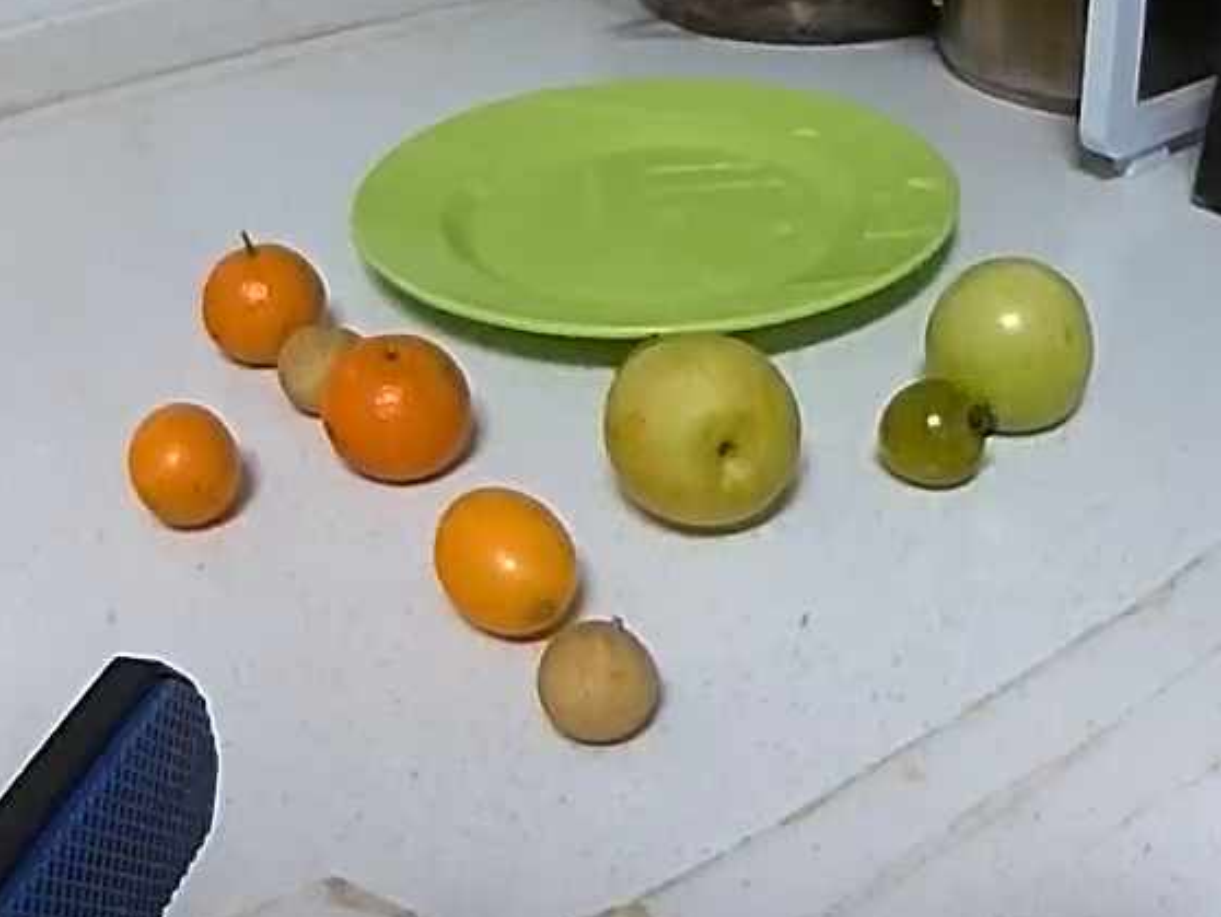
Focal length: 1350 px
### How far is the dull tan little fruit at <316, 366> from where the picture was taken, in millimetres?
From the lens, the dull tan little fruit at <316, 366> is about 378 millimetres away.

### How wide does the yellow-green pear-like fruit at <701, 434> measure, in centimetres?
A grasp on the yellow-green pear-like fruit at <701, 434> requires a jaw opening of about 4.9 centimetres.

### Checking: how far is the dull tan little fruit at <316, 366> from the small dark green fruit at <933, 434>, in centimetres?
From the dull tan little fruit at <316, 366> to the small dark green fruit at <933, 434> it is 17.8 centimetres.

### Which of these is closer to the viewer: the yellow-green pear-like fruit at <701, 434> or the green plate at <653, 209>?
Of the yellow-green pear-like fruit at <701, 434> and the green plate at <653, 209>, the lower depth value goes to the yellow-green pear-like fruit.

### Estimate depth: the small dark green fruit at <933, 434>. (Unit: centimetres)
From the lens, the small dark green fruit at <933, 434> is about 35.1 centimetres away.

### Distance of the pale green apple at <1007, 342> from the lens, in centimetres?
The estimated depth of the pale green apple at <1007, 342> from the camera is 36.7 centimetres.

